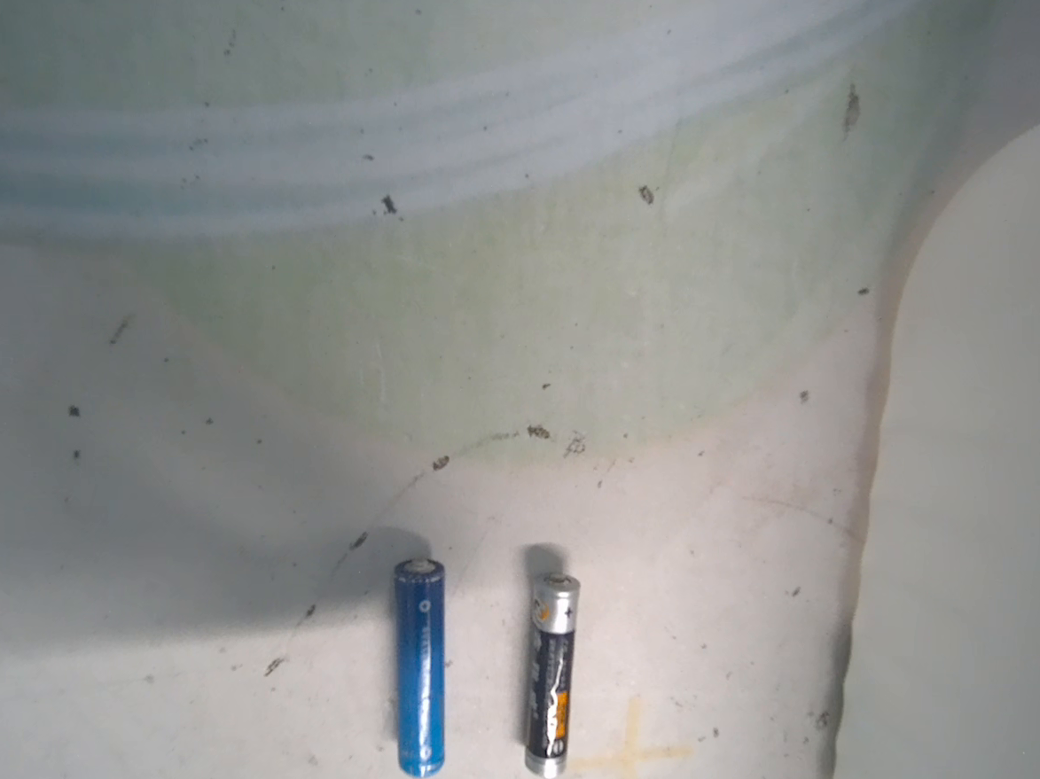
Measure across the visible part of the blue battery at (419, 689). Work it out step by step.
True span ≈ 4.5 cm
Endpoints: (419, 558), (419, 776)
Span in pixels = 776 − 558 = 218 px
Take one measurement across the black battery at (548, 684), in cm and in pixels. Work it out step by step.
True span ≈ 4.4 cm
Endpoints: (542, 775), (557, 573)
Span in pixels = √((557 − 542)² + (775 − 573)²) = 203 px
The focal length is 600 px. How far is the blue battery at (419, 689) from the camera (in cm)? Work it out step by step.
Depth = focal length × true span / span in pixels = 600 × 4.5 / 218 = 12.4 cm
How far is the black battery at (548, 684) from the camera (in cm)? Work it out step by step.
Depth = focal length × true span / span in pixels = 600 × 4.4 / 203 = 13.0 cm
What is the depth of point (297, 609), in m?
0.122
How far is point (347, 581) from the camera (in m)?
0.123
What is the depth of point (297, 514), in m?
0.118
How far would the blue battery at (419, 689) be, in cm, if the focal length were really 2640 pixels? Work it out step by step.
Depth = focal length × true span / span in pixels = 2640 × 4.5 / 218 = 54.5 cm
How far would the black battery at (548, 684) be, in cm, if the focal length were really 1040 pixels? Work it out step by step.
Depth = focal length × true span / span in pixels = 1040 × 4.4 / 203 = 22.5 cm
